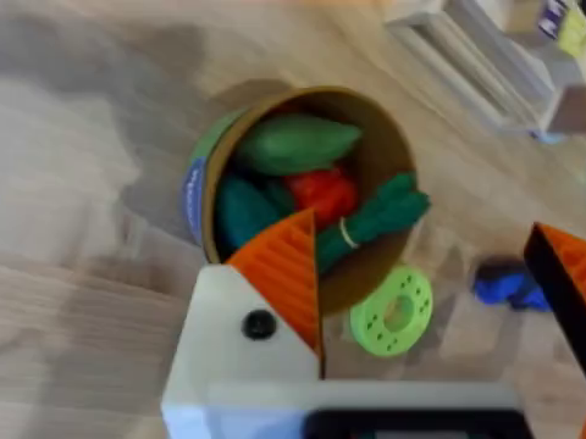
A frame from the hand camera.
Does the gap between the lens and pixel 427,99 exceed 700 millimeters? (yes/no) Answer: no
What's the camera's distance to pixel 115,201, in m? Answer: 0.293 meters
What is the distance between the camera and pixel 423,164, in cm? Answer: 41.0 centimeters
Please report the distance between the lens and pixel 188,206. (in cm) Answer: 26.9 centimeters
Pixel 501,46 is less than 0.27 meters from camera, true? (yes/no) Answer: no
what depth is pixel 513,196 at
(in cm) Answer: 48.2 centimeters
